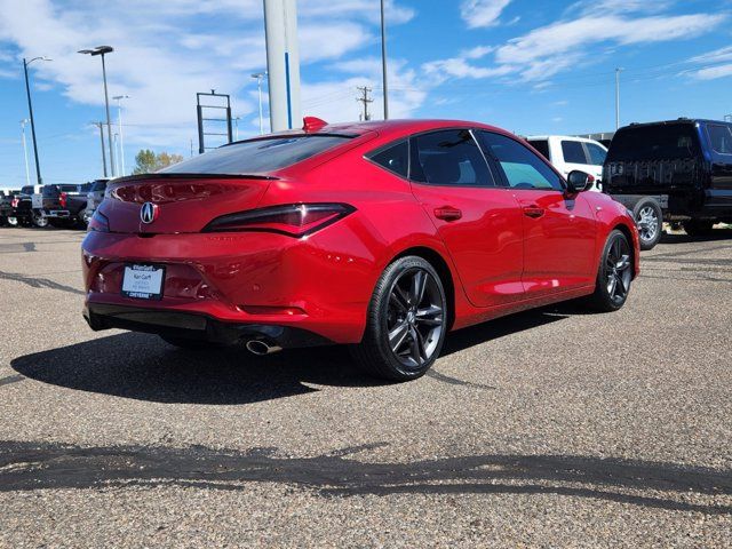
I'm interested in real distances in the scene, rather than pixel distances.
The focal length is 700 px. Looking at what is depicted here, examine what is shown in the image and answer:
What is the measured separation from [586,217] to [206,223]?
323 cm

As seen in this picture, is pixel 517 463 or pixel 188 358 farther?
pixel 188 358

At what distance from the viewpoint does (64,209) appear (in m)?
25.3

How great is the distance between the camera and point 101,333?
545 centimetres

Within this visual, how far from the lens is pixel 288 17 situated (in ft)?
43.6

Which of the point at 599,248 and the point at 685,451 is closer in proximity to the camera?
the point at 685,451

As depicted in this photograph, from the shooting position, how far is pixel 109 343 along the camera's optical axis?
16.6 ft

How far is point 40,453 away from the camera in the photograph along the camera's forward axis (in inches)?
114

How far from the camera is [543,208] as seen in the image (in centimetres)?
496

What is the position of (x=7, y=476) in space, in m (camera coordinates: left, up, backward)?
(1.36, -0.77, -2.66)

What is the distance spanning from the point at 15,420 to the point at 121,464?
0.90 meters

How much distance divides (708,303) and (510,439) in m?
4.02

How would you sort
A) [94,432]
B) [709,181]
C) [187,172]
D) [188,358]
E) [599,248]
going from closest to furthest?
1. [94,432]
2. [187,172]
3. [188,358]
4. [599,248]
5. [709,181]

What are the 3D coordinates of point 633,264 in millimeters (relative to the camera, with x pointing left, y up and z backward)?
(-2380, 87, -6258)

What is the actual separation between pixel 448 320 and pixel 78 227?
26615mm

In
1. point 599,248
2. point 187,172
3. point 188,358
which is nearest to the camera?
point 187,172

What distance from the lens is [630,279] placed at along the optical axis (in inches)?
247

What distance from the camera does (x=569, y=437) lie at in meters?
3.00

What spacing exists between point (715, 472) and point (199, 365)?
2.95 metres

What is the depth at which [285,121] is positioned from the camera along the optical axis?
43.9 ft

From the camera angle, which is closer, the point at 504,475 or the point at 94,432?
the point at 504,475

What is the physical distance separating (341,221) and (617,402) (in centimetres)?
164

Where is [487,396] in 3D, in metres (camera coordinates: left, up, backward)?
(-0.63, -0.63, -3.64)
